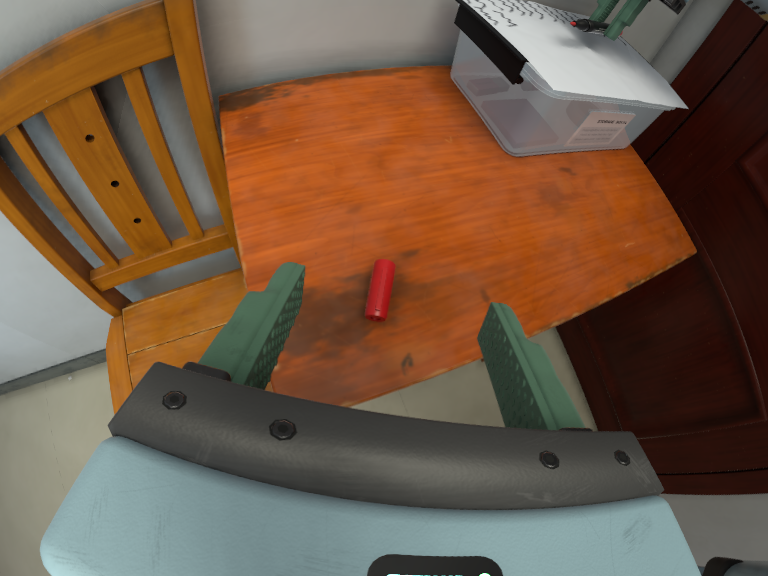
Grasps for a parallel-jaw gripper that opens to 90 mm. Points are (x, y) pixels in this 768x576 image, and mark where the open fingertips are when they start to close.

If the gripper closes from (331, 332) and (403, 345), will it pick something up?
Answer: No

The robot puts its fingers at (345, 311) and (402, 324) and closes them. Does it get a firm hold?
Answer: Yes

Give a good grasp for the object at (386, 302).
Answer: [[354, 287], [404, 298]]

